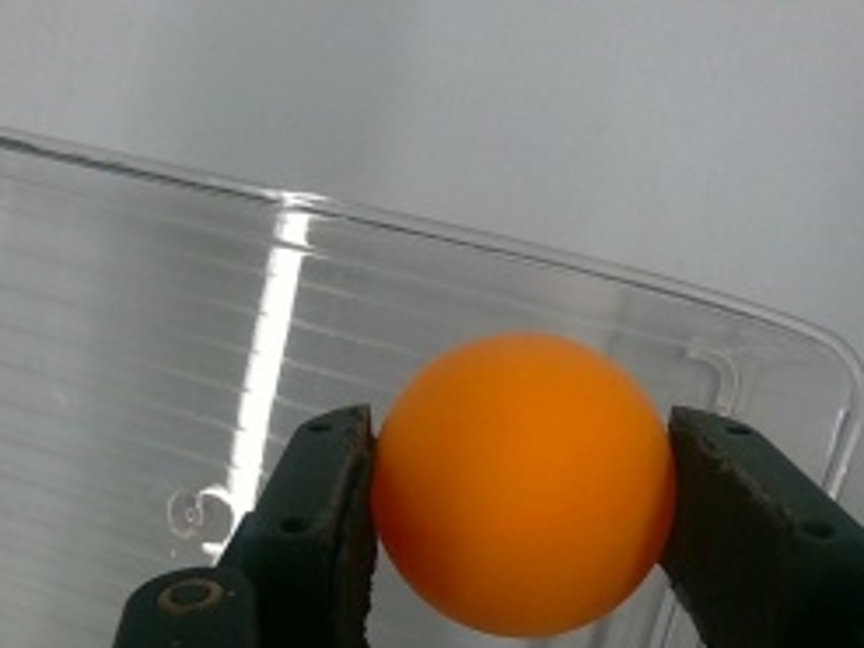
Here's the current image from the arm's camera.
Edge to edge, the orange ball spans 3.4 cm.
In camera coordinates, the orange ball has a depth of 7.8 cm.
